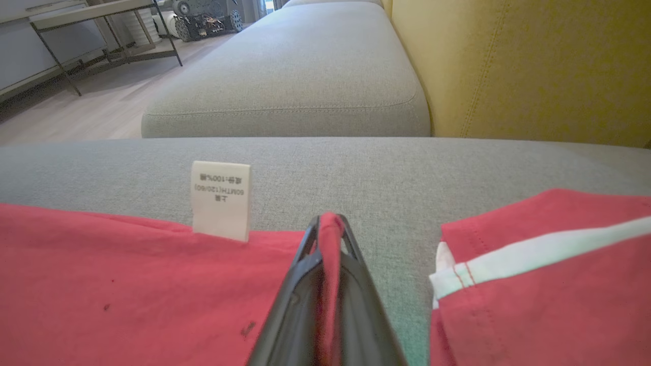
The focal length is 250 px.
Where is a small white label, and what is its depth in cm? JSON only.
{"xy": [221, 201], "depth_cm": 10.4}
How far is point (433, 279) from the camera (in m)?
0.116
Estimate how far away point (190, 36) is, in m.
2.601
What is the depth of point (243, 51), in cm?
58.7
